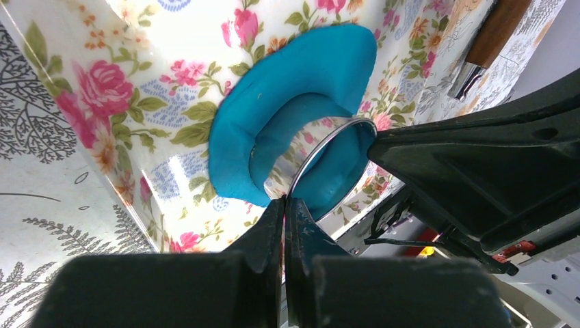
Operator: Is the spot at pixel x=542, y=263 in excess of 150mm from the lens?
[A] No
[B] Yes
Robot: [B]
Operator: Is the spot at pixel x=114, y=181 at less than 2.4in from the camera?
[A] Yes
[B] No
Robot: [B]
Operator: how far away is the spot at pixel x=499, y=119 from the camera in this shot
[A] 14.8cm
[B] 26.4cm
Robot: [A]
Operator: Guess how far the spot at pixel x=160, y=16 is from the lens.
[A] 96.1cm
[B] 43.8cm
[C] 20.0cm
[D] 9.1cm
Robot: [D]
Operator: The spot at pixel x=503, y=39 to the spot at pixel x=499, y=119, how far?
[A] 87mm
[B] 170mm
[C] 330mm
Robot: [B]
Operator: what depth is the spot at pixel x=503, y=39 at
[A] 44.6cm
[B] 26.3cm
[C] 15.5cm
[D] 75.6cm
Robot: [B]
